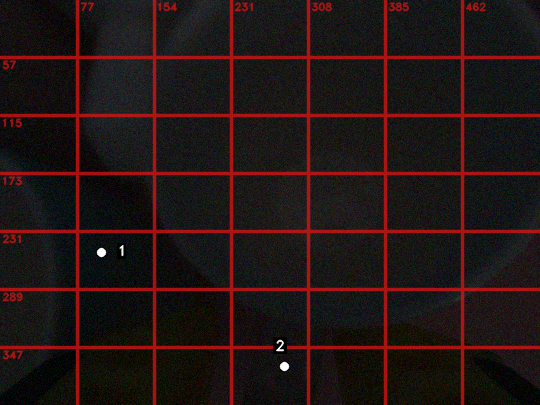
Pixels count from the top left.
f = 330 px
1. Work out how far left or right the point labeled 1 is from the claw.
Around 4.3cm to the left.
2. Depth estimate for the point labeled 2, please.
It's 8.2cm away.
